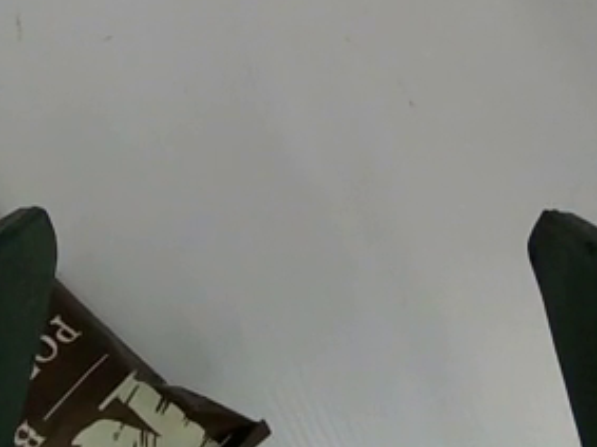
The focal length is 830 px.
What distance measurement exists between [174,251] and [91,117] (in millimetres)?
83

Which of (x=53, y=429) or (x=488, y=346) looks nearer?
(x=53, y=429)

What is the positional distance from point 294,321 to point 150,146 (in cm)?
11.5

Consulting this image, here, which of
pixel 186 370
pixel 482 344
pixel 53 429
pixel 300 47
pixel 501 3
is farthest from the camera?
pixel 501 3

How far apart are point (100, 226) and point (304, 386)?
0.125 m

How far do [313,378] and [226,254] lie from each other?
73 mm

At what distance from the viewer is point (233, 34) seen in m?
0.454

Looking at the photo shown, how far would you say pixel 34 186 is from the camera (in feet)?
1.332

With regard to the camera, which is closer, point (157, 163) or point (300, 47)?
point (157, 163)

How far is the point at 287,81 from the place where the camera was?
45.1cm

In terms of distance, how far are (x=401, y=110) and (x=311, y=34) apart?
0.068 meters

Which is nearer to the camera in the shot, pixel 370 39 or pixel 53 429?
pixel 53 429

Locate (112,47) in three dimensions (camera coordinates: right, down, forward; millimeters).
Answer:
(-100, -95, 437)

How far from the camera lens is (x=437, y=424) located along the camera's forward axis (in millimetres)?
408

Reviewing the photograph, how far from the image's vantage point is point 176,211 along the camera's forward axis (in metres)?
0.415

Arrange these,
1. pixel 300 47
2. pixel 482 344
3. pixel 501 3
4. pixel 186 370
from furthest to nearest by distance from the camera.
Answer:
pixel 501 3, pixel 300 47, pixel 482 344, pixel 186 370

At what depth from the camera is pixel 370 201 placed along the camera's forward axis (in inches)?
17.23

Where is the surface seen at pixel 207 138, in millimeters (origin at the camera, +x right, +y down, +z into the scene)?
(-47, -45, 431)

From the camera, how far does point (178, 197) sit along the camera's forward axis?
41.8 cm

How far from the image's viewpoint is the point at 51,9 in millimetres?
437

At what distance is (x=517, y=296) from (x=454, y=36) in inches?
6.19

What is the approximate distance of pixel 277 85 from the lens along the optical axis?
44.9 cm

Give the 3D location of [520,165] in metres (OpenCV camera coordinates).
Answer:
(0.125, -0.033, 0.462)
